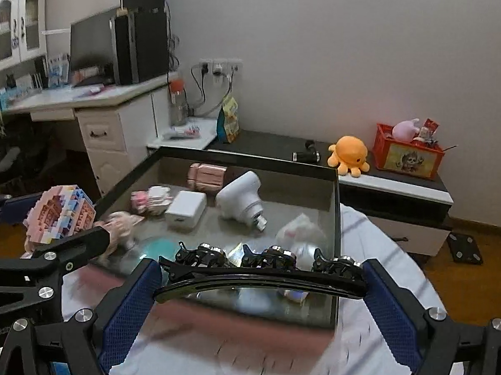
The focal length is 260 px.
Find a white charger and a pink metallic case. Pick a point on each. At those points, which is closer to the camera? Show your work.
White charger: pixel (186, 210), depth ≈ 31.2 cm
Pink metallic case: pixel (207, 175), depth ≈ 35.1 cm
Compare the depths: 31.2 < 35.1
Closer to the camera: white charger
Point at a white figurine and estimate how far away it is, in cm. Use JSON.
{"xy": [301, 235], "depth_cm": 25.1}
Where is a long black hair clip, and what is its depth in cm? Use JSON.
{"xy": [259, 279], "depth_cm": 10.0}
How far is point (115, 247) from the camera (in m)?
0.250
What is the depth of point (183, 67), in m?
1.282
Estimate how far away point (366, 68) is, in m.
1.056
